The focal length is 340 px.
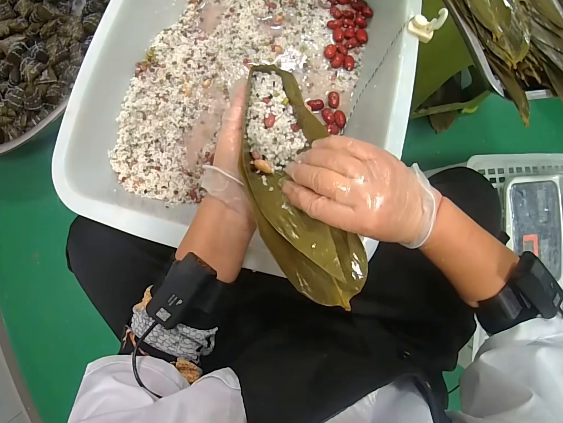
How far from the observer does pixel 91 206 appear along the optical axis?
0.354m

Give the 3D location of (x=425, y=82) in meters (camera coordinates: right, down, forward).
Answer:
(0.316, -0.282, 0.658)

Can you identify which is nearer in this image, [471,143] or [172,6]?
[172,6]

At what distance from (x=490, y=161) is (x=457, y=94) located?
44.5cm

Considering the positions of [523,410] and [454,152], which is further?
[454,152]

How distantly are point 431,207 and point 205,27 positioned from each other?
473mm

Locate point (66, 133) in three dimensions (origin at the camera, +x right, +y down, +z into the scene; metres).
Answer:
(-0.261, -0.105, 0.357)

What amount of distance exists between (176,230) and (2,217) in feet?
2.982

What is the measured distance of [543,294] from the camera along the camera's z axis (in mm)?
235

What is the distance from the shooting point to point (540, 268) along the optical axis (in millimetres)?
232

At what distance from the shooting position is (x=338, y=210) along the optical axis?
0.267m

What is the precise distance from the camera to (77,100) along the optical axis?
35.9 cm

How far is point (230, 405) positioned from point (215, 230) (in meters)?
0.157

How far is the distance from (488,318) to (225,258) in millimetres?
273

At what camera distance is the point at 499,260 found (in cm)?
27.5

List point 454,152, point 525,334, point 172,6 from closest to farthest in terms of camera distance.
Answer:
point 525,334 < point 172,6 < point 454,152

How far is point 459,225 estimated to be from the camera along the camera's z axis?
0.288 meters

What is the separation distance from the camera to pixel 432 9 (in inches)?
14.76

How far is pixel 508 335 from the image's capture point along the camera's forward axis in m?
0.259

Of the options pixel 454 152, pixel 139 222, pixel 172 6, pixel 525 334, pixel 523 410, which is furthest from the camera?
pixel 454 152

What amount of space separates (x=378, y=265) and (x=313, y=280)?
7.47 inches

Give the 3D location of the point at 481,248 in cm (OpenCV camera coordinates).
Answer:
(18.9, 2.9, 28.1)

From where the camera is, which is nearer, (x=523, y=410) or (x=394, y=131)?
(x=523, y=410)
